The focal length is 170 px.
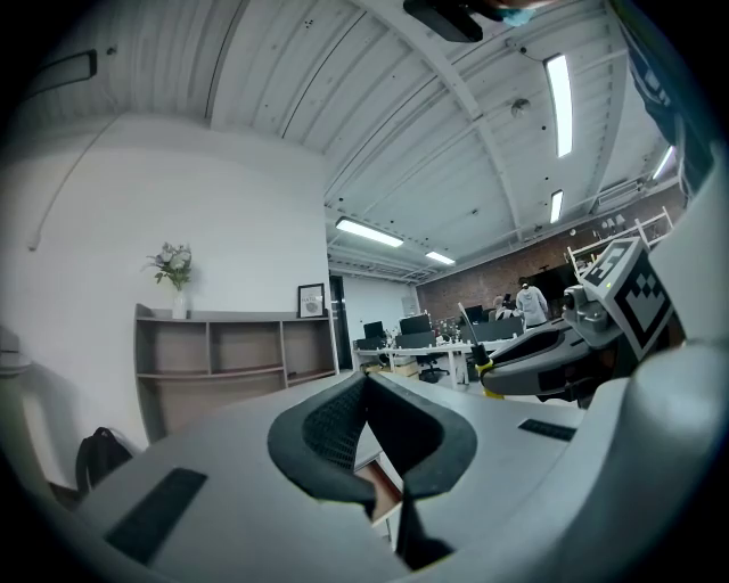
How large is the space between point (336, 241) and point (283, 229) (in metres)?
2.29

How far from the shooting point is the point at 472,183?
7.031 ft

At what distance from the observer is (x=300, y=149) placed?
4.350ft

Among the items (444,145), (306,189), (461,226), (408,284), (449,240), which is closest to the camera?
(306,189)

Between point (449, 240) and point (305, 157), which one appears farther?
point (449, 240)

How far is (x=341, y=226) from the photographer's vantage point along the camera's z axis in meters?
2.13

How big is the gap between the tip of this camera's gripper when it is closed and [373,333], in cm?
394.9

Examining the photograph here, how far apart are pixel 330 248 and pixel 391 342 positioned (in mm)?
2264

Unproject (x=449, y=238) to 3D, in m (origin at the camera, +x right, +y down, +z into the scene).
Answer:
(2.074, -1.258, 3.853)

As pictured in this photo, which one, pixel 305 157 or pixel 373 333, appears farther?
pixel 373 333

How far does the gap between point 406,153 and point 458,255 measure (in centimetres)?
412.3

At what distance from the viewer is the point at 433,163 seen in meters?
1.81

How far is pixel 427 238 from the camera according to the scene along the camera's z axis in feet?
12.35

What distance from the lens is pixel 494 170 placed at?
1.83 metres

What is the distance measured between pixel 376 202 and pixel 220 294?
2.15m

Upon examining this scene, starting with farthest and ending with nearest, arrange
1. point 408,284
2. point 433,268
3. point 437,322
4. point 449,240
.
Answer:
point 408,284 → point 433,268 → point 449,240 → point 437,322

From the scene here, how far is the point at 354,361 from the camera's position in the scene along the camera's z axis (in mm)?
4245

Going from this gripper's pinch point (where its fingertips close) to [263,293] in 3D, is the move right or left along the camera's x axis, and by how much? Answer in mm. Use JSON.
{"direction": "left", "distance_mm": 561}

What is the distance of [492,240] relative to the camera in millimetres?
3955

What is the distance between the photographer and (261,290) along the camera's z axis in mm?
864

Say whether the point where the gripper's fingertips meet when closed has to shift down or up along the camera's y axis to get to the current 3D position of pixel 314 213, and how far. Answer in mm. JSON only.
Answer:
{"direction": "up", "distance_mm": 648}

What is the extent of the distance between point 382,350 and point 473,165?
359.7 cm

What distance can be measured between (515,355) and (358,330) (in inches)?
176.52

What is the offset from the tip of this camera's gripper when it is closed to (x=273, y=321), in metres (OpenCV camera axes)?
(-0.438, 0.098, 0.649)

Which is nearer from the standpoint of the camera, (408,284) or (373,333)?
(373,333)

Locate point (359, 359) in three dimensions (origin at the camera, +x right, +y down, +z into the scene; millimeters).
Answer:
(-126, 1811, 4302)

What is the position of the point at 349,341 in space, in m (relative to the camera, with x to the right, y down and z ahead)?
(-0.391, 1.327, 4.346)
